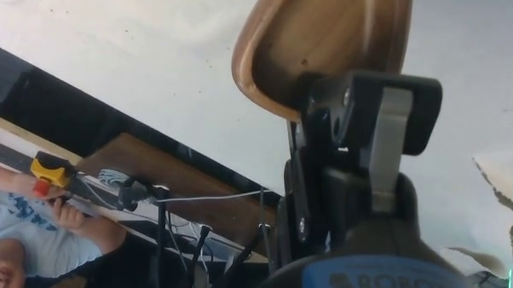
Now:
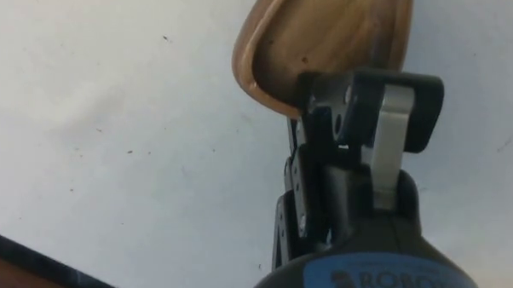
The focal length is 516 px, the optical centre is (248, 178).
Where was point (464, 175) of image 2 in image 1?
out of view
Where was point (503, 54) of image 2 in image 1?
out of view
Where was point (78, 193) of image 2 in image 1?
[205, 95]
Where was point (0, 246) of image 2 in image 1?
[132, 126]
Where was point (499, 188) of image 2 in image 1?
out of view
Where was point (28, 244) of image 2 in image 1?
[161, 129]
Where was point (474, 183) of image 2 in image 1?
out of view
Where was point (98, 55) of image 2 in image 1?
out of view
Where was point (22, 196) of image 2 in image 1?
[160, 93]
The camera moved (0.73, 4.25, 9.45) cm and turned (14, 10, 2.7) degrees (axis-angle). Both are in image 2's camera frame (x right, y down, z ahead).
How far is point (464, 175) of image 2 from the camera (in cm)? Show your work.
Match in image 1: out of view, so can't triangulate
Depth: about 39.7 cm
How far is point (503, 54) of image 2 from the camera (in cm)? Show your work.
Match in image 1: out of view, so can't triangulate
Depth: about 30.6 cm
